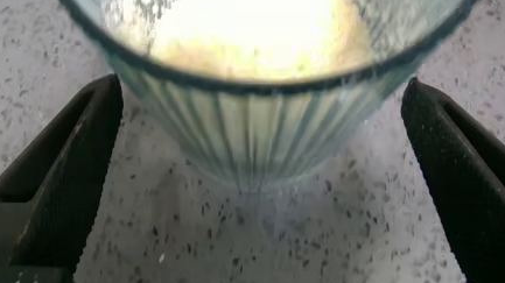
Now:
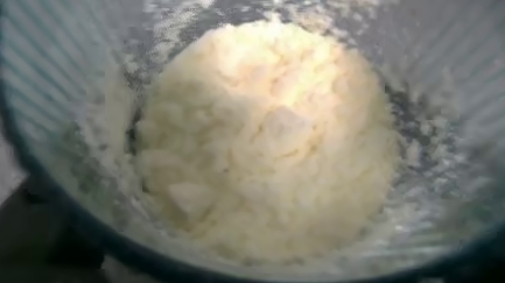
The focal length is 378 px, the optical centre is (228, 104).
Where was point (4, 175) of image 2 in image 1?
[32, 115]
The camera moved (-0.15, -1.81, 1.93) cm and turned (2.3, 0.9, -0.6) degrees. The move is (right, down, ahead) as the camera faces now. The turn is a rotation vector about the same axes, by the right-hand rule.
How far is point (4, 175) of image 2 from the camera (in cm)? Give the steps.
Match in image 1: (32, 115)
Lens distortion: small
Corrected for the turn = (32, 115) rotated by (-2.3, -0.9, 0.6) degrees = (24, 128)
Parallax in y = 128 - 175 = -47 px
Pixels from centre = 128 - 104 = 24 px
Depth = (focal length * move down - pixels from centre * move ahead) / parallax = (378 * (-1.81) - 24 * 1.93) / (-47) = (-684.18 - 46.32) / (-47) = -730.5 / (-47) = 15.5 cm
